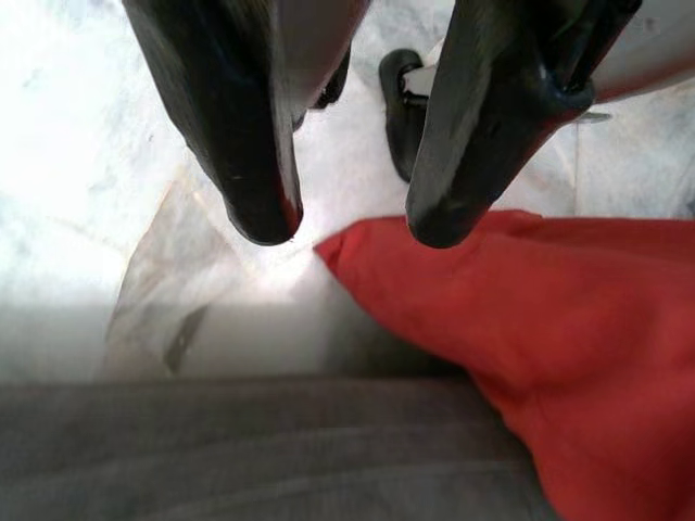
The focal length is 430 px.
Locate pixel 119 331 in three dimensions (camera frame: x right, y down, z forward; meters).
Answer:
(-0.317, 0.101, 0.593)

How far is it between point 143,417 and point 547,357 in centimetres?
26.1

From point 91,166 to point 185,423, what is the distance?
1.417 ft

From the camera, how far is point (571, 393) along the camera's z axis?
0.217 meters

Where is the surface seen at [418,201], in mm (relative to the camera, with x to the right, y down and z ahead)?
(15, -13, 96)

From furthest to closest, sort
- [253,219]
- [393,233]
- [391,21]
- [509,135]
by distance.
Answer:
[391,21] → [393,233] → [253,219] → [509,135]

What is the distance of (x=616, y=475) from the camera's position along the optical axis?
0.634 feet

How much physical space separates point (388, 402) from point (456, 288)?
101 millimetres

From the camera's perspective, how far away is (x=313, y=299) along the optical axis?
64.5cm

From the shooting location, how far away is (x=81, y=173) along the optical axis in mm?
564

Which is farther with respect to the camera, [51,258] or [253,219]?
[51,258]

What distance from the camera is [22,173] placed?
549mm

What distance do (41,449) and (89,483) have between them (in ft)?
0.152

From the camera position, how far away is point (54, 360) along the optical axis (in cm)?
57.6

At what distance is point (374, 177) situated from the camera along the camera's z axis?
25.24 inches

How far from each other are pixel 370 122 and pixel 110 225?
0.391 m

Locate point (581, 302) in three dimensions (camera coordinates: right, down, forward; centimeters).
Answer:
(12.1, 2.3, 22.4)

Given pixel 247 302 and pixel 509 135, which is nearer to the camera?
pixel 509 135

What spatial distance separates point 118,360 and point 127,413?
342 millimetres

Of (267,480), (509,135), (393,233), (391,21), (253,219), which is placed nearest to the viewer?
(509,135)

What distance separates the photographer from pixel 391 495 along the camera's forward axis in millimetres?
240

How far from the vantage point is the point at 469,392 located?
0.337 meters
